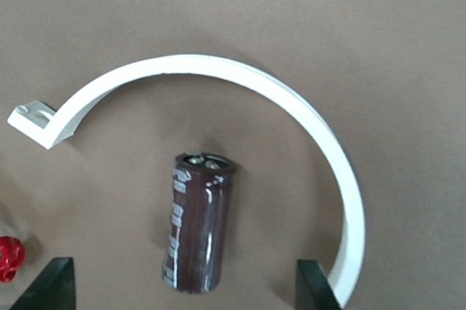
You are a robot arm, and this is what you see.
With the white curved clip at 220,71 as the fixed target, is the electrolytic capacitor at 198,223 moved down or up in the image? Up
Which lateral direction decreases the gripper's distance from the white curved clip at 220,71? Right
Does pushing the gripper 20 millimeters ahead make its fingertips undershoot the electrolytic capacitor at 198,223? Yes
